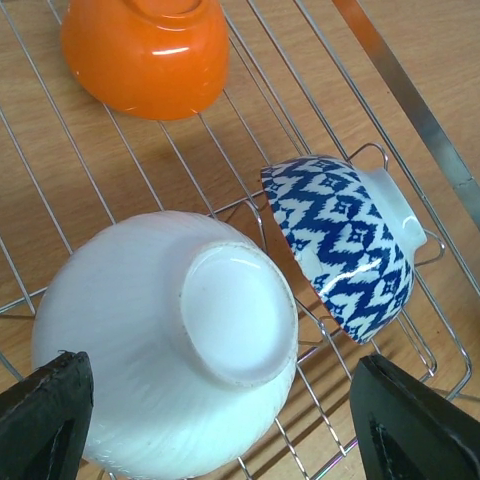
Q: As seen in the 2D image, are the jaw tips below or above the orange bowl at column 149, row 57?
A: Below.
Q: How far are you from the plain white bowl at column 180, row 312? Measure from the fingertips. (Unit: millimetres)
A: 36
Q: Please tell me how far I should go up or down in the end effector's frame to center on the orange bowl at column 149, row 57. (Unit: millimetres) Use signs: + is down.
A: -67
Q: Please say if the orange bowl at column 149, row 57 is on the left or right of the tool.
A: left
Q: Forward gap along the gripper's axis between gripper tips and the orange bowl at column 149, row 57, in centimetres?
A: 18.2
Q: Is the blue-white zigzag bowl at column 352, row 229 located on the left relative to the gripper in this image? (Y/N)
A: N.
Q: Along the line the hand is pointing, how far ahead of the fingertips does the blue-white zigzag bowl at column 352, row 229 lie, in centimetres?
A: 9.4
